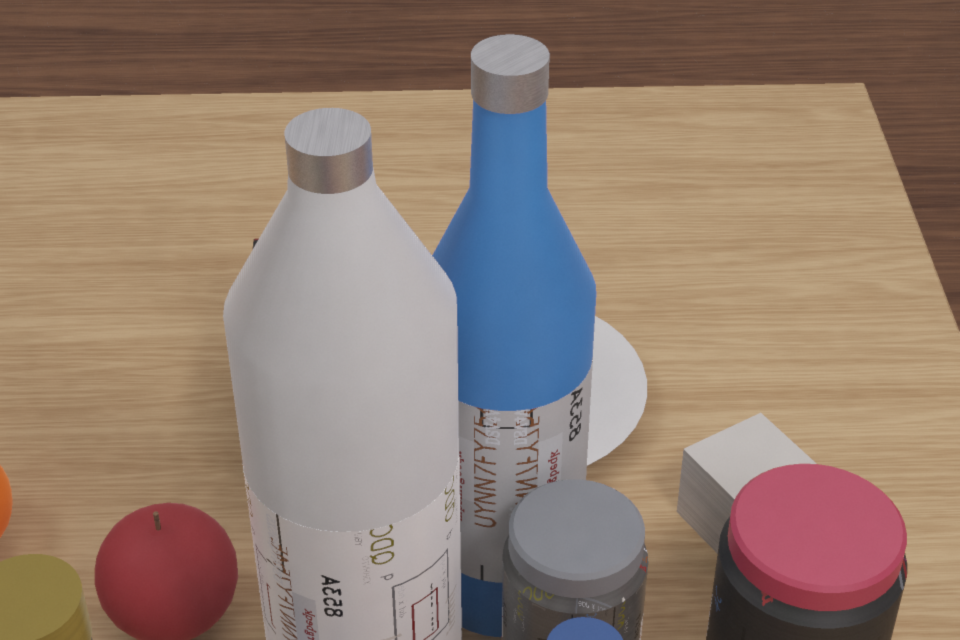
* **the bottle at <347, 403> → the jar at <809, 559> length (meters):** 0.204
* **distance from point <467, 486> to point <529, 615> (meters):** 0.067
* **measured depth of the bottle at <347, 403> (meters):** 0.595
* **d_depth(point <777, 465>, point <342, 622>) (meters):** 0.144
